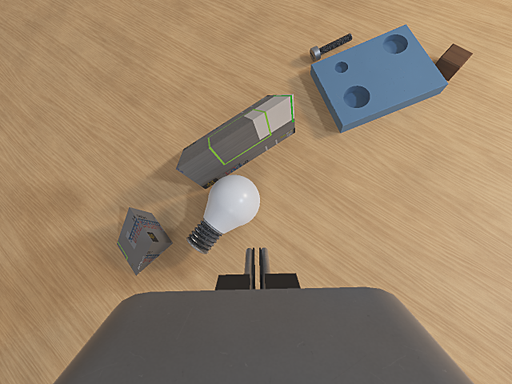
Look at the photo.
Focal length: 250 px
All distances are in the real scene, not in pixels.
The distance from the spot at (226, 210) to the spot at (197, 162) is 0.049 m.
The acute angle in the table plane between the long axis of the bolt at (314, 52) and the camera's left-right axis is 23 degrees.
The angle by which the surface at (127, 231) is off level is 36 degrees.
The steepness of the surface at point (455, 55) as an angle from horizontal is 0 degrees.
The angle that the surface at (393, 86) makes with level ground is 0 degrees.
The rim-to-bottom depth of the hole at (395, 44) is 0.008 m.
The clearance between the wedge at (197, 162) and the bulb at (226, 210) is 0.012 m.
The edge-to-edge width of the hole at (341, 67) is 0.014 m.
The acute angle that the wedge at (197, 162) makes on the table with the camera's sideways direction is 31 degrees.
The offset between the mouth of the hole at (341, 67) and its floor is 0.006 m.
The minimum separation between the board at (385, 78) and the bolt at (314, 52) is 0.010 m.
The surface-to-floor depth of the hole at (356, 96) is 0.011 m.
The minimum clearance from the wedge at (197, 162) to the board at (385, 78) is 0.043 m.
